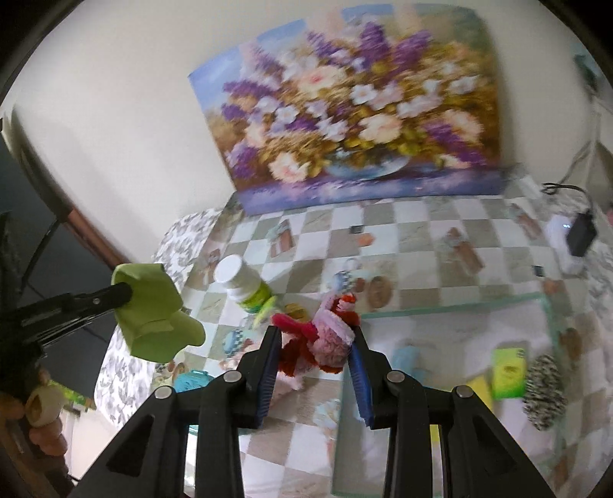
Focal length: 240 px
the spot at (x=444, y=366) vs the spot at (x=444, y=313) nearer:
the spot at (x=444, y=366)
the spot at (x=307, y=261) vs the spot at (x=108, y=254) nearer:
the spot at (x=307, y=261)
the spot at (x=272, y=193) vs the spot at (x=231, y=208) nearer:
the spot at (x=272, y=193)
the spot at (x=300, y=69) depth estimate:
30.6 centimeters
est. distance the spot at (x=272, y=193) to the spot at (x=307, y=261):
20.0 centimeters
